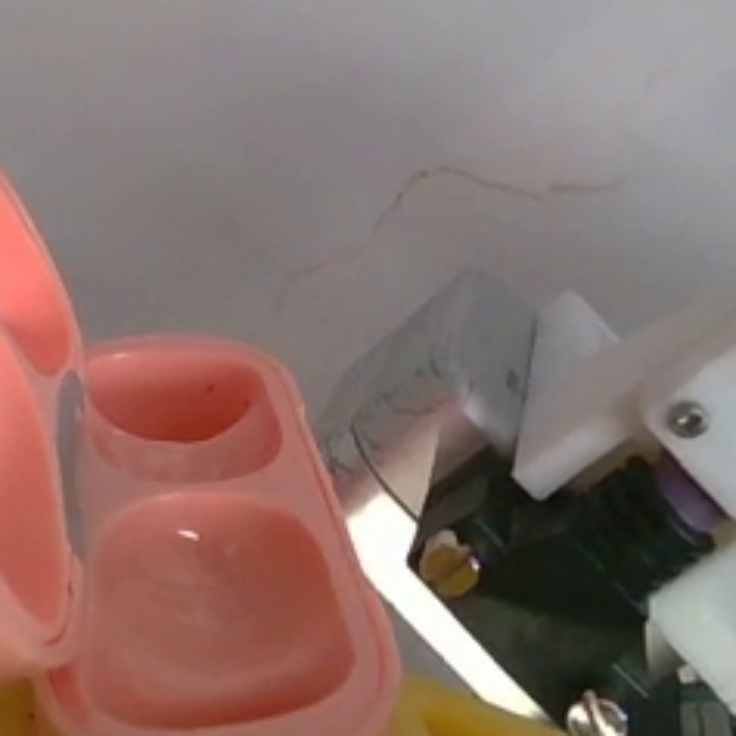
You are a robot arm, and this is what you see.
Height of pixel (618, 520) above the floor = 126 millimetres
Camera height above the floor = 200 millimetres
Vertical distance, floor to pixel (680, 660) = 119 millimetres
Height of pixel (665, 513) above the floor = 129 millimetres
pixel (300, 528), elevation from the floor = 135 millimetres
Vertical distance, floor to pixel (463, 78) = 0 millimetres
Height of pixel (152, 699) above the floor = 136 millimetres
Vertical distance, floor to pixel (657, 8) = 0 millimetres
